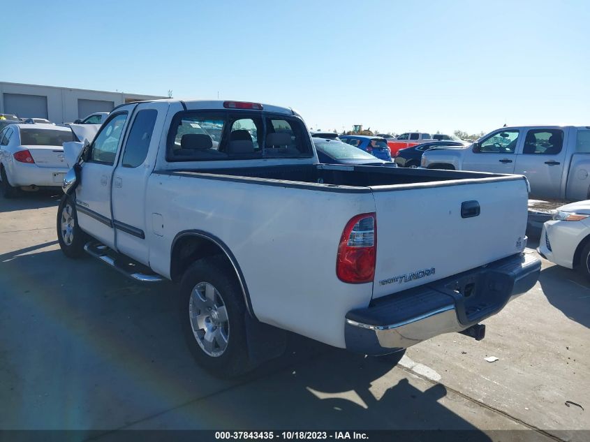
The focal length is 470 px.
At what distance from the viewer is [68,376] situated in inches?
135

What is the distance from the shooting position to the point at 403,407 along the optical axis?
10.3 feet

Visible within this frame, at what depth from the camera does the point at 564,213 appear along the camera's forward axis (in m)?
5.85

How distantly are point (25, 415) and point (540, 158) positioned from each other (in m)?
9.48

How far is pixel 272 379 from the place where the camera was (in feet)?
11.4

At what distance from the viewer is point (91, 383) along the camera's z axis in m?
3.34

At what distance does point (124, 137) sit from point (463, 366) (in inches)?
146

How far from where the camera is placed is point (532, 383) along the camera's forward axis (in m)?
3.50

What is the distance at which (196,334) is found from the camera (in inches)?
140

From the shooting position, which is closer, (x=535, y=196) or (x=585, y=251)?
(x=585, y=251)

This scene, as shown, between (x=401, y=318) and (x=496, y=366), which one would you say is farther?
(x=496, y=366)

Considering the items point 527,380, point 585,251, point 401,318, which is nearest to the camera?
point 401,318

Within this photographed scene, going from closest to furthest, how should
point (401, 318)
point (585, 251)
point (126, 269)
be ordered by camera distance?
point (401, 318) < point (126, 269) < point (585, 251)

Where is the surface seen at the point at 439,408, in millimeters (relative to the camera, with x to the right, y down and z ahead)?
(977, 1270, 3148)

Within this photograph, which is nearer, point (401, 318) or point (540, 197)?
point (401, 318)

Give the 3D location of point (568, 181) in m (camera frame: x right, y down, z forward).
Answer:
(5.25, -0.76, 8.94)

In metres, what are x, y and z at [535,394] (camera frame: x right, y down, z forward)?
(1.74, 1.25, 3.36)

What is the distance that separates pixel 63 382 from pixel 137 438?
0.91m

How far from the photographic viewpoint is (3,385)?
3260 millimetres

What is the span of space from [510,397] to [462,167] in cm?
801

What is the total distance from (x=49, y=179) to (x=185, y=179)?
782cm

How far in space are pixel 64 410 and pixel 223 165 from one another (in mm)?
2384

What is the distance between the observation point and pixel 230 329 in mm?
3139
